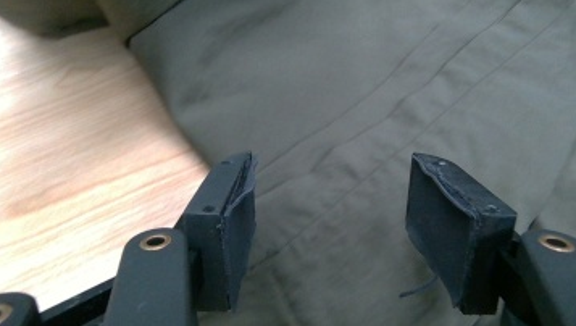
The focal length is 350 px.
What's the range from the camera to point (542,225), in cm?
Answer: ~13.2 centimeters
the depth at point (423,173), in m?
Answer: ~0.090 meters
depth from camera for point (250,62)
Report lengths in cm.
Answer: ~16.4 centimeters
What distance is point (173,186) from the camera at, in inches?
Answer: ~5.6 inches
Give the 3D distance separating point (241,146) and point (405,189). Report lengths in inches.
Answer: ~2.8 inches
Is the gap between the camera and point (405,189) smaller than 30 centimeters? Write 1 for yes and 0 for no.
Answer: 1
